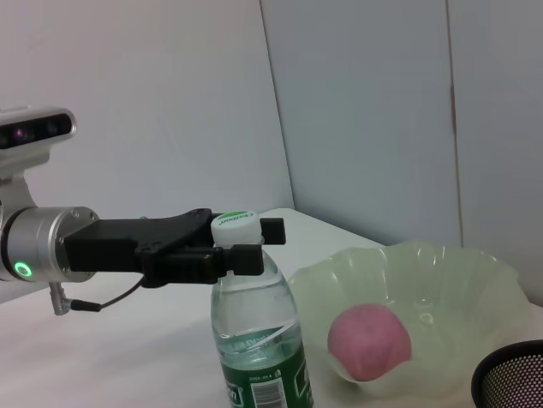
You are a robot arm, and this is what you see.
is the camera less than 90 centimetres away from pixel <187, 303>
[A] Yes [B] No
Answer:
[A]
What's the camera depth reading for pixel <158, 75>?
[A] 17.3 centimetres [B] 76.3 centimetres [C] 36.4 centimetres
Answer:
[B]
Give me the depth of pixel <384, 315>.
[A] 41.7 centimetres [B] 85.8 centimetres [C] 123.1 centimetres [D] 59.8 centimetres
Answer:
[A]
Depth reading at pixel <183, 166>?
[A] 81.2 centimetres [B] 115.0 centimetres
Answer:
[A]
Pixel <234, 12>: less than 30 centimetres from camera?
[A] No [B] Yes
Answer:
[A]
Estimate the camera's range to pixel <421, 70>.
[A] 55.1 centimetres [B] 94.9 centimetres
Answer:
[A]
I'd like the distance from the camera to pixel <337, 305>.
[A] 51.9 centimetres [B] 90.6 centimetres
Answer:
[A]
